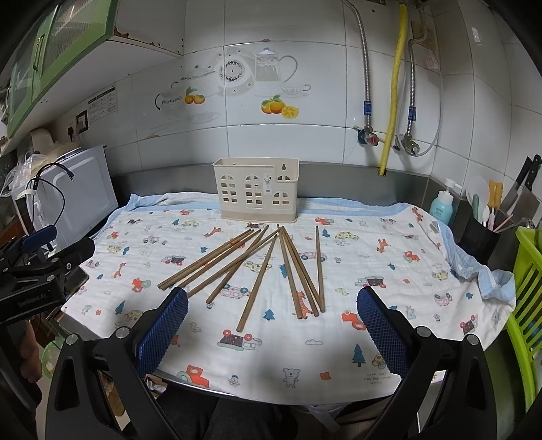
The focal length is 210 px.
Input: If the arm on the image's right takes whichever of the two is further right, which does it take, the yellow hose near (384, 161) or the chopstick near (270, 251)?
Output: The yellow hose.
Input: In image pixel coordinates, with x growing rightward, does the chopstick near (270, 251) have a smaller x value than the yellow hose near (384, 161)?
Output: Yes.
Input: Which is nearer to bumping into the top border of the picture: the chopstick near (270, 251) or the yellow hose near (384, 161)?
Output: The yellow hose.
